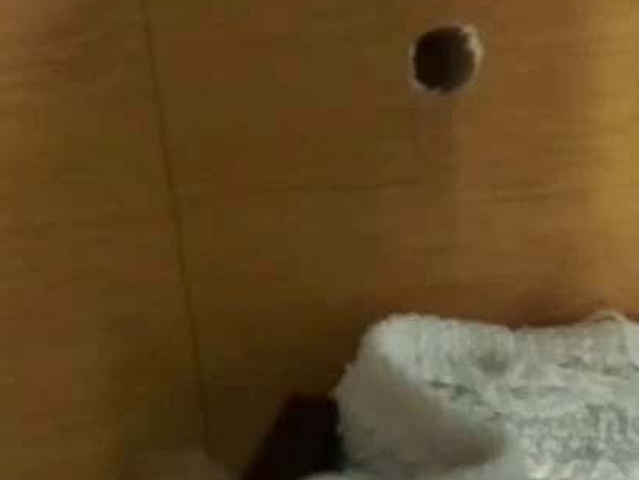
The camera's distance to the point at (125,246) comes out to 0.163 metres.
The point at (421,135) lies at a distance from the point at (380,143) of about 0.006 metres.
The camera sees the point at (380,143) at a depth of 0.168 metres.
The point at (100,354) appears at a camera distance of 0.164 metres.
